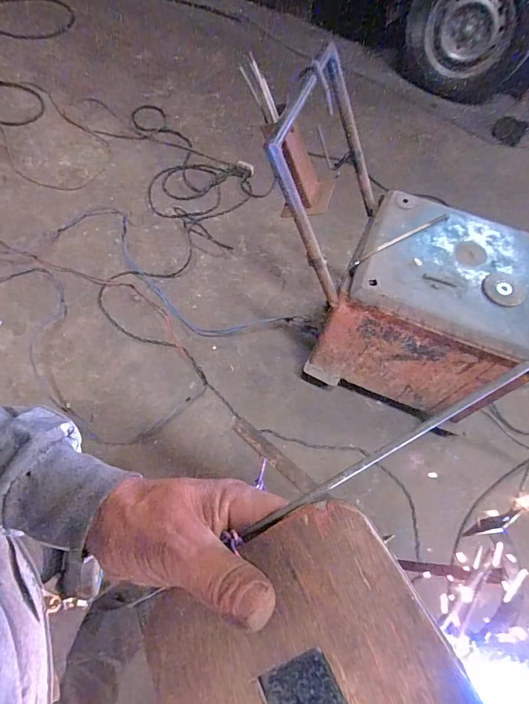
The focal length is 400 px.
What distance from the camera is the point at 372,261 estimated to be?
3.099ft

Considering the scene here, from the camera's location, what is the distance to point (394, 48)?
2127mm

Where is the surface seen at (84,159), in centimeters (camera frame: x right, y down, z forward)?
(-84.8, -90.7, 189.4)

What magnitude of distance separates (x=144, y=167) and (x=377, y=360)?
146.7cm

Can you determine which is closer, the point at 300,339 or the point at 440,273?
the point at 440,273

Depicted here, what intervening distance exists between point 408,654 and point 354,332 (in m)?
0.94

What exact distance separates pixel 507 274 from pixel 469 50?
1.76 meters

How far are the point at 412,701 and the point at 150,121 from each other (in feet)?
7.72

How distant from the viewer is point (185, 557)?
20.7 cm

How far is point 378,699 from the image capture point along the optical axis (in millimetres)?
180

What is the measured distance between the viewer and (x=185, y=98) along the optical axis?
209.6cm

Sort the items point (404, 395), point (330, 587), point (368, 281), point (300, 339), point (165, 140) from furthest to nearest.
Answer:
point (165, 140) > point (300, 339) > point (404, 395) > point (368, 281) > point (330, 587)

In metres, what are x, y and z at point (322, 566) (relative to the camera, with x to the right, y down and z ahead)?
(0.029, 0.107, 0.201)

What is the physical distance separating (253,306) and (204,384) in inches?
14.60

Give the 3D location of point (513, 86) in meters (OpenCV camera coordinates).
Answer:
(1.252, -1.337, 2.021)

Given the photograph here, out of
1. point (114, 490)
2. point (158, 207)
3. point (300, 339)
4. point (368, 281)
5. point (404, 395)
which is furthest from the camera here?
point (158, 207)

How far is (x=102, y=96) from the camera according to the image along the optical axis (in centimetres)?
207.0

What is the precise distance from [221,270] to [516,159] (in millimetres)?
1644

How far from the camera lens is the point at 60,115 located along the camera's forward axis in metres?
2.00

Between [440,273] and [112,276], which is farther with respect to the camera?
[112,276]

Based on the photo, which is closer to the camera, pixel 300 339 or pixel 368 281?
pixel 368 281

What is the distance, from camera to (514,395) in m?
1.53

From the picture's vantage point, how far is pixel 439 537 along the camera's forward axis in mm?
1245
